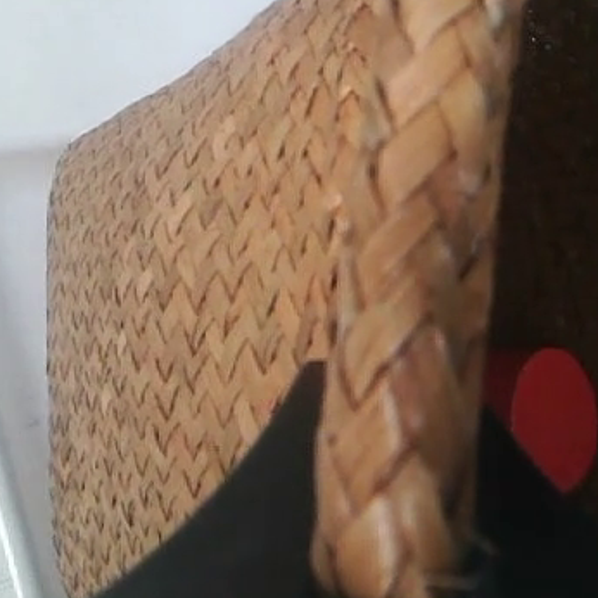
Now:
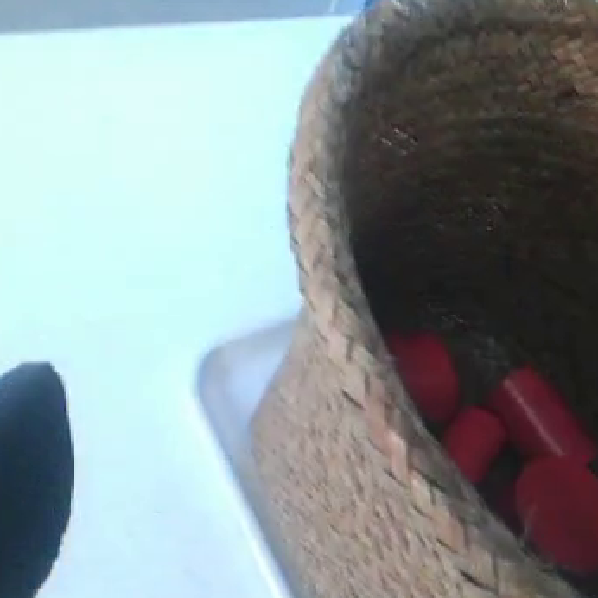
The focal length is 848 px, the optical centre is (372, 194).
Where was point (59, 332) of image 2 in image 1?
out of view
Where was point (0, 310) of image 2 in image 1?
out of view
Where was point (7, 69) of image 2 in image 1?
out of view
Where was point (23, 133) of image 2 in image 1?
out of view
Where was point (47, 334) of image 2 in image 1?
out of view
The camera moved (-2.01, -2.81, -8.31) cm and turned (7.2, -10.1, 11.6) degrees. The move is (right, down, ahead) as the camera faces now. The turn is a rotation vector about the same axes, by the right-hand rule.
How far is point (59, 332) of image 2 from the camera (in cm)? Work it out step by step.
Match in image 1: out of view, so can't triangulate
Depth ~ 43.8 cm
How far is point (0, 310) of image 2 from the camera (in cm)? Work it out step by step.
Match in image 1: out of view, so can't triangulate
Depth ~ 43.5 cm
